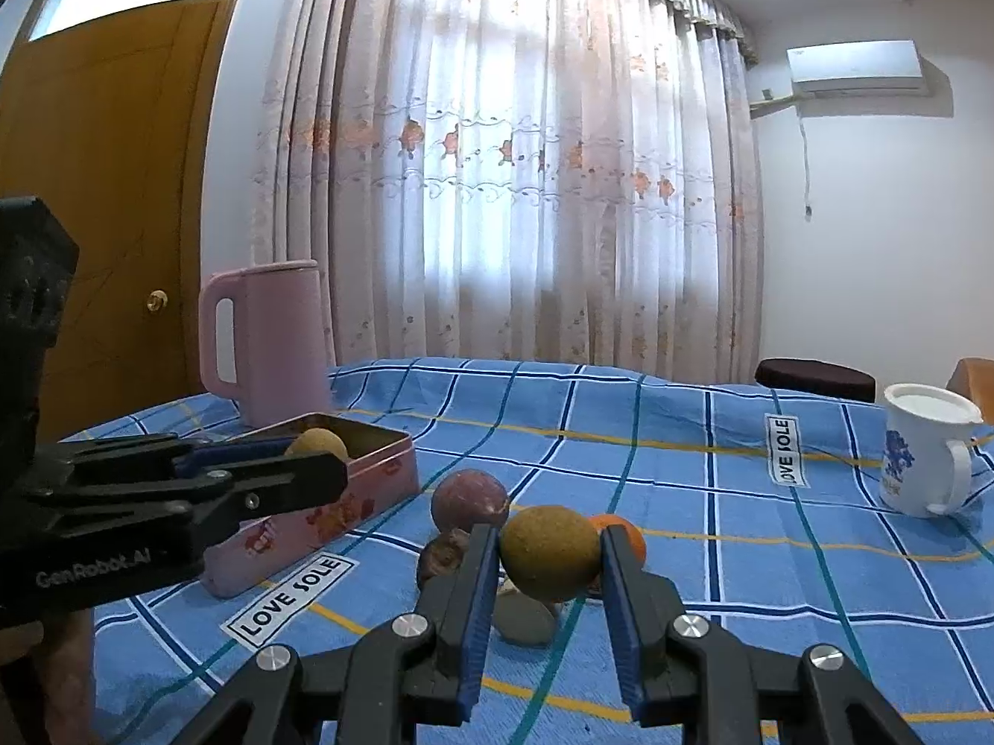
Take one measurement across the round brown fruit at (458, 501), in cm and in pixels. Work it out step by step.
True span ≈ 5.0 cm
Edge pixels: (431, 501), (510, 501)
Span in pixels = 510 - 431 = 79 px
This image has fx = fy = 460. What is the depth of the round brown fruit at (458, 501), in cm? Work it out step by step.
Distance = focal length × true span / span in pixels = 460 × 5.0 / 79 = 29.1 cm
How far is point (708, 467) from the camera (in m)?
0.41
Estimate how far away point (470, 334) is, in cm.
144.6
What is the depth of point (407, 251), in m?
1.19
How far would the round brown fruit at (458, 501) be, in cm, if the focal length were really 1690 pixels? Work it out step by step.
Distance = focal length × true span / span in pixels = 1690 × 5.0 / 79 = 107.0 cm
